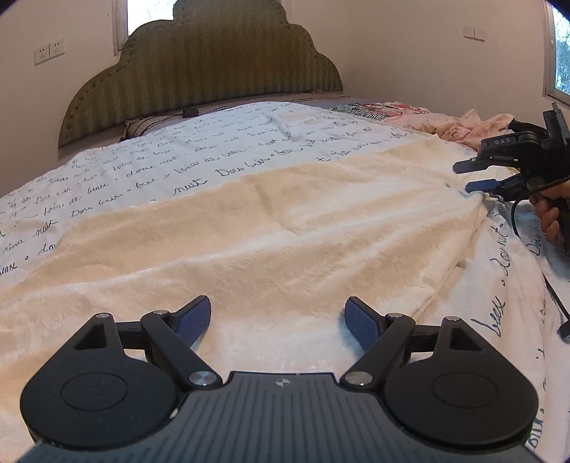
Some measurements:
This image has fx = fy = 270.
Depth to the spot at pixel (x=455, y=182), please. Answer in metres. Format: JSON
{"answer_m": 0.31}
How far is the spot at pixel (x=354, y=50) from me, looking through this camera in metres? Format: JSON
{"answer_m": 1.76}
whether the spot at pixel (x=352, y=89) is farther from the viewer than the spot at pixel (x=263, y=318)
Format: JSON
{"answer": true}
